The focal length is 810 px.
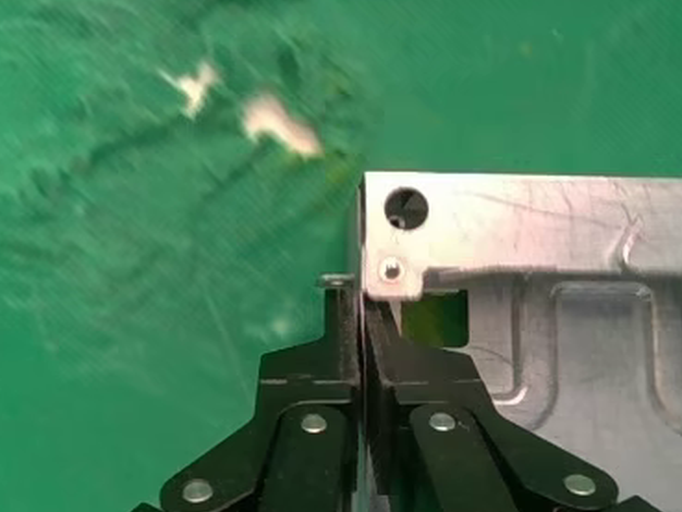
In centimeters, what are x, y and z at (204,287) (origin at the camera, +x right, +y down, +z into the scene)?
(-3.3, 0.8, 19.3)

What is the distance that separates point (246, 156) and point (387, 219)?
5.0 centimetres

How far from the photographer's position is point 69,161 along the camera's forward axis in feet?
0.632

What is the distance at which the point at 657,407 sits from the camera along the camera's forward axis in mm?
167

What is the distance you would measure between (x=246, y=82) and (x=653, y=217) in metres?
0.098

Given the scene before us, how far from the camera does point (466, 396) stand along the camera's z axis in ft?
0.409

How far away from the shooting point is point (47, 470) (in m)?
0.186

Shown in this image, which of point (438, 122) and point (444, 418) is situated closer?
point (444, 418)

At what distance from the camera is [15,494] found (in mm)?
185

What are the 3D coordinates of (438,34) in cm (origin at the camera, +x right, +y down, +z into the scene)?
(2.4, -5.4, 20.4)

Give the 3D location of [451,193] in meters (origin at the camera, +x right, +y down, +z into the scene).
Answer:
(0.022, -0.012, 0.163)

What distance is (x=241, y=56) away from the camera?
198 mm

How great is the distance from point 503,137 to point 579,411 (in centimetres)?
7.2

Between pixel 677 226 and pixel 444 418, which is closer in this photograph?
pixel 444 418

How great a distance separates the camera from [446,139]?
0.202 meters

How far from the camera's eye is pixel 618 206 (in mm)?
166

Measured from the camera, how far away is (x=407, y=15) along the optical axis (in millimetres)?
203

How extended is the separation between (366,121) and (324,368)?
8.4 centimetres

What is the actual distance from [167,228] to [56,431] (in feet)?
0.181

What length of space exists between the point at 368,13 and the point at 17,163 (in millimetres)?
92
